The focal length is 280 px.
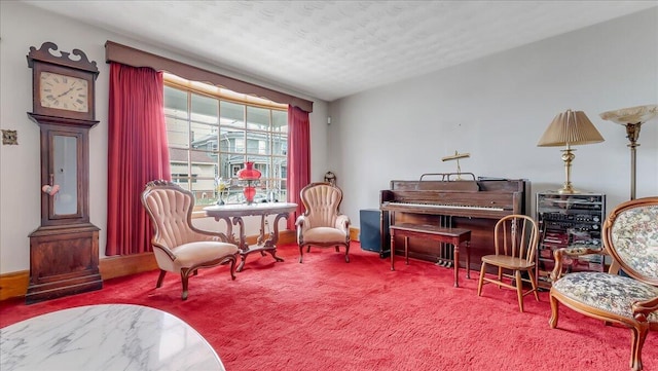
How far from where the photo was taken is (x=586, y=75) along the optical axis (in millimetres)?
2963

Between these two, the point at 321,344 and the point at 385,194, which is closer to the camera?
the point at 321,344

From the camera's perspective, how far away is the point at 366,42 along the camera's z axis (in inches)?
127

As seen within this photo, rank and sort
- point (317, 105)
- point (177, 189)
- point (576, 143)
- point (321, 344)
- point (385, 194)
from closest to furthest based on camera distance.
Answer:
point (321, 344), point (576, 143), point (177, 189), point (385, 194), point (317, 105)

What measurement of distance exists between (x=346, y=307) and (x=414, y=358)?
2.51ft

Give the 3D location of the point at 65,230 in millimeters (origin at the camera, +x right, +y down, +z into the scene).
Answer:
(-2433, 417, 2600)

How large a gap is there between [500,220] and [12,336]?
3404 millimetres

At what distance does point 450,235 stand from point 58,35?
14.3ft

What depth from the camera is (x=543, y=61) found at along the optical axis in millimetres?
3205

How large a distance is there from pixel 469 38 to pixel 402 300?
2892 millimetres

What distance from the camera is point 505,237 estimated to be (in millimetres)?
2729

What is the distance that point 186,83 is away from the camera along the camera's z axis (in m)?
3.79

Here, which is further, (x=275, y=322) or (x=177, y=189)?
(x=177, y=189)

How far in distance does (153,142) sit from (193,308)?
79.8 inches

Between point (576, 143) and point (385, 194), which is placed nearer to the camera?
point (576, 143)

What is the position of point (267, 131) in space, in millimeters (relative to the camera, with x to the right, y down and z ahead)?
(-1041, -927, 4793)

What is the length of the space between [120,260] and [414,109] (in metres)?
4.28

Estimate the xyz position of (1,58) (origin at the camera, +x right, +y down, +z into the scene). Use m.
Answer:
(-2.91, -1.13, 2.51)

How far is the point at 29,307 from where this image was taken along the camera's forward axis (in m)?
2.32

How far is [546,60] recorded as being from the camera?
10.5ft

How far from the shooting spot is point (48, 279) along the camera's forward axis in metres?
2.51

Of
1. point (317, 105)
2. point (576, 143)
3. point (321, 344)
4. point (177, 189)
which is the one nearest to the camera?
point (321, 344)

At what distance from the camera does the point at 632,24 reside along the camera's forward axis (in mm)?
2727
